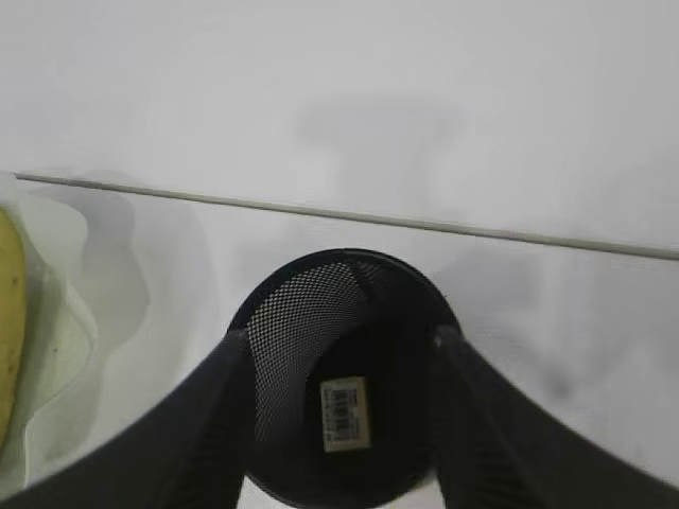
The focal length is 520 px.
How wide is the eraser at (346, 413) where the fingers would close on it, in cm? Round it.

Approximately 2 cm

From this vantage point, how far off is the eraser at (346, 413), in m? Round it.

Approximately 0.25 m

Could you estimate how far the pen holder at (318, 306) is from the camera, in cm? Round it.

Approximately 22 cm

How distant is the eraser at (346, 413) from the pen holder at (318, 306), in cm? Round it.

Approximately 6 cm

